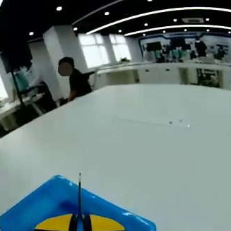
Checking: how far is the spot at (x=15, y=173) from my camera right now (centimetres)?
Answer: About 29.7 centimetres.
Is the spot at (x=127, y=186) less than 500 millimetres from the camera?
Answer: Yes.
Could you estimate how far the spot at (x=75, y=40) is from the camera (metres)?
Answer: About 3.779 metres.
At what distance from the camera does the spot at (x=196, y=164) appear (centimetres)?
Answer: About 24.9 centimetres.
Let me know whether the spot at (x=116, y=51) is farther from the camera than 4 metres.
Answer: Yes.
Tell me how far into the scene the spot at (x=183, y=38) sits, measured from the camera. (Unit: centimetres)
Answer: About 433.0 centimetres.
